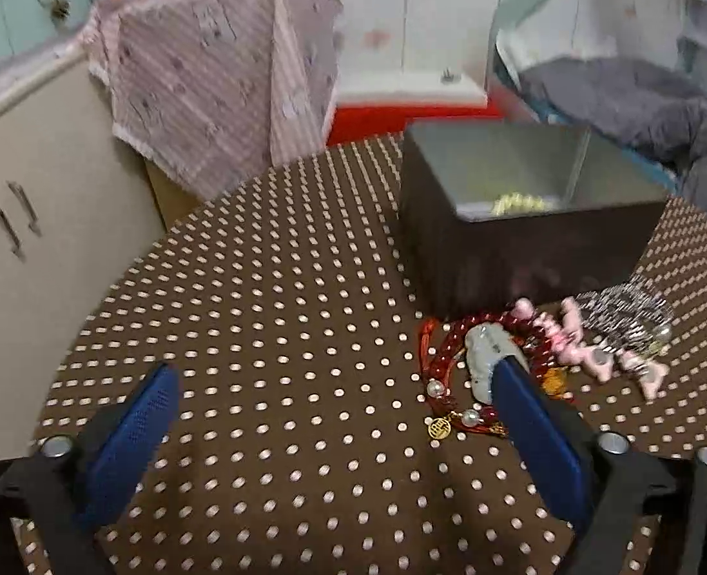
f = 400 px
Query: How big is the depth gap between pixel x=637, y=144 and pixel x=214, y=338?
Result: about 0.699 m
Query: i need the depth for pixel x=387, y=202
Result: about 0.271 m
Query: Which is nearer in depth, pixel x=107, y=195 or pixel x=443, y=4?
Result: pixel x=107, y=195
